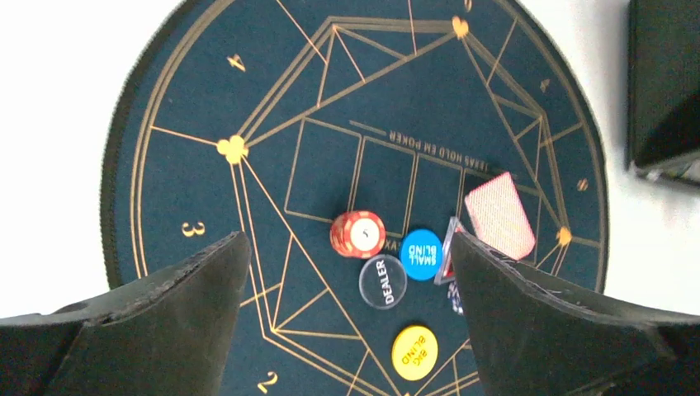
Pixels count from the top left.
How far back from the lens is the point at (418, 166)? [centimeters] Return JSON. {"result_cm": 37.3}
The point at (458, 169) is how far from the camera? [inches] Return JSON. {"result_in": 15.5}
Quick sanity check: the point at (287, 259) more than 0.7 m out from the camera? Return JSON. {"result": false}
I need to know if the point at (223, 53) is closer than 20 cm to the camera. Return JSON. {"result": false}
